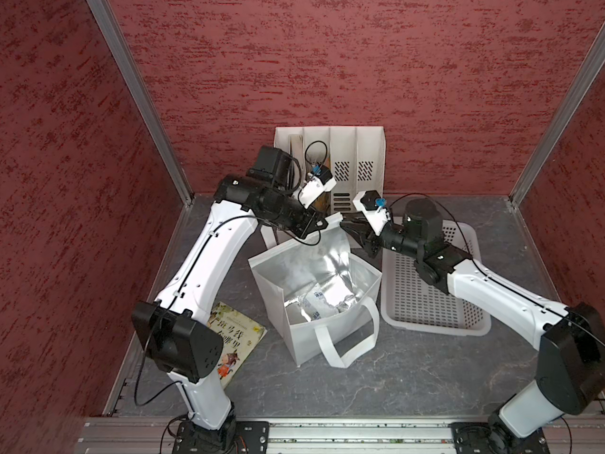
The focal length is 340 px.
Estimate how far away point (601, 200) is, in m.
0.878
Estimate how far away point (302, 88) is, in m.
0.954
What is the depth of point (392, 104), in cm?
98.9
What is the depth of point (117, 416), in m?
0.791
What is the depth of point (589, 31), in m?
0.843
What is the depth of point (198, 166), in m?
1.173
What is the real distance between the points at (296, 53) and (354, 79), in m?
0.166
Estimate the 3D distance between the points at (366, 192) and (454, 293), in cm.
24.7
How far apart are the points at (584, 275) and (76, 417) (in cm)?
128.1
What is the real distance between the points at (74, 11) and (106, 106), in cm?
19.6
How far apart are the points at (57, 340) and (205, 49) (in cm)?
73.8
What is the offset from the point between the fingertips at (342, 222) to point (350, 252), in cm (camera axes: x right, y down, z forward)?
1.7, 6.7, -1.7
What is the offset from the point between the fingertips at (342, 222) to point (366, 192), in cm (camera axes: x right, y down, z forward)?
4.5, -5.6, -10.8
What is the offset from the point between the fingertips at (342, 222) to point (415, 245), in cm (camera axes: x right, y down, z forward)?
14.1, 4.6, -10.8
